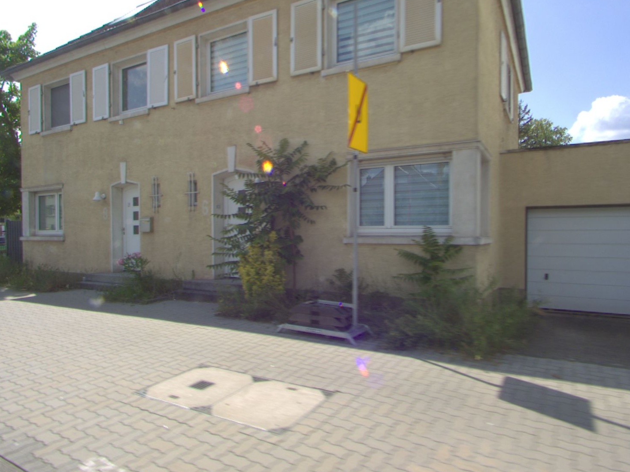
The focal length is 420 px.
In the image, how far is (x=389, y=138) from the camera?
712 cm

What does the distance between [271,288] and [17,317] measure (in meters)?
4.22

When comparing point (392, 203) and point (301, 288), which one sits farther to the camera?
point (301, 288)

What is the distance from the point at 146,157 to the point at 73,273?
13.2 feet

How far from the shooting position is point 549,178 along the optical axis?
865 cm

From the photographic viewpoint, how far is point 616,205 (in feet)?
26.9

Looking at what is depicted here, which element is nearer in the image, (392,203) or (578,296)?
(392,203)

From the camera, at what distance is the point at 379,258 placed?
7.21 m

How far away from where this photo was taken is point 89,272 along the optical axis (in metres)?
10.5

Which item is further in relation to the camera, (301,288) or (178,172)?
(178,172)

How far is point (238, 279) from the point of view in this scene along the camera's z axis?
7.57m

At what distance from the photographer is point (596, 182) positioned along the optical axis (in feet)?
27.2

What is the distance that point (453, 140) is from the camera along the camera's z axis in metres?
6.63

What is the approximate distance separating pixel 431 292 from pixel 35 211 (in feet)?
40.6

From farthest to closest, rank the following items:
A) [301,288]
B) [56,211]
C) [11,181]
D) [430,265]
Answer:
[11,181] → [56,211] → [301,288] → [430,265]

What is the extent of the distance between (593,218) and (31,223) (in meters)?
14.8

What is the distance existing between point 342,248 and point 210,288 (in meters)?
2.86

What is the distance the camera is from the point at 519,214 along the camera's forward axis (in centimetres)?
894

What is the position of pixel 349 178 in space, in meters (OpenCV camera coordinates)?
(0.62, -0.98, 7.48)

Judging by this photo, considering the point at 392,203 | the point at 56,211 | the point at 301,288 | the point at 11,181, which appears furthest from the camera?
the point at 11,181

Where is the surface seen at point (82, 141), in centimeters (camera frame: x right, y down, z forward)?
(-627, -247, 1129)

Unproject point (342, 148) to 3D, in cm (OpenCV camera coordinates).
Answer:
(49, -149, 751)

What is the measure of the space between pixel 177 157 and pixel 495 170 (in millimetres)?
6779
